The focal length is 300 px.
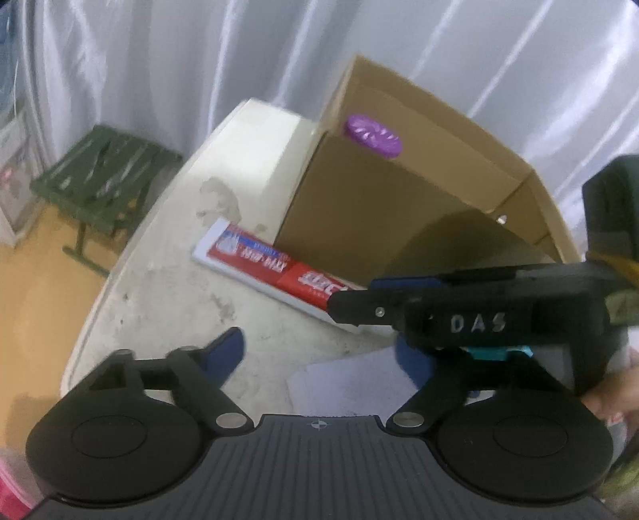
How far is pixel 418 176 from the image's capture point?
0.155 meters

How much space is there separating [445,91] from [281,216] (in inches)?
14.79

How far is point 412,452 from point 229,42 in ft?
1.668

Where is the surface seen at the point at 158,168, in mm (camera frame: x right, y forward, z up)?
(-338, 531, 195)

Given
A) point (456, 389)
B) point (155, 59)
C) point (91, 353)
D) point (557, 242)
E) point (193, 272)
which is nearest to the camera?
point (456, 389)

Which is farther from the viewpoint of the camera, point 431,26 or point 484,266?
point 431,26

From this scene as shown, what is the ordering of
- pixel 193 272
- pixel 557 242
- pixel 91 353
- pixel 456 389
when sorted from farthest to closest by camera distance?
pixel 557 242, pixel 193 272, pixel 91 353, pixel 456 389

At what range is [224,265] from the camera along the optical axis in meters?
0.203

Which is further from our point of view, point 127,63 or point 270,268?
point 127,63

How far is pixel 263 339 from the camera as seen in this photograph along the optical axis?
0.618ft

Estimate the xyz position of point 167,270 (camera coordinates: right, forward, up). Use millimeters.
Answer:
(-105, 184, -4)

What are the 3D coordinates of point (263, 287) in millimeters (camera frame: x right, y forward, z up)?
(-42, 206, -16)

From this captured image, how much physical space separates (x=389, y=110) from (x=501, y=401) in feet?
1.057

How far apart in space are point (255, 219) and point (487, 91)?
45.5 cm

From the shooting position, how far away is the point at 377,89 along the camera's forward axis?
0.288 m

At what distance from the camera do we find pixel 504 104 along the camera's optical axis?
1.340ft

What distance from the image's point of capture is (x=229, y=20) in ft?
1.051

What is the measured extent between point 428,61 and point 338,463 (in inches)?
19.55

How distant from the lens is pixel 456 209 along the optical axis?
0.167 m

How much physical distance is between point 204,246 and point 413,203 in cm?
14.3

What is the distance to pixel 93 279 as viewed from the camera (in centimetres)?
58.6

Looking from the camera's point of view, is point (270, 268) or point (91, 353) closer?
point (91, 353)

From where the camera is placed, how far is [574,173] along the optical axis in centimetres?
45.8
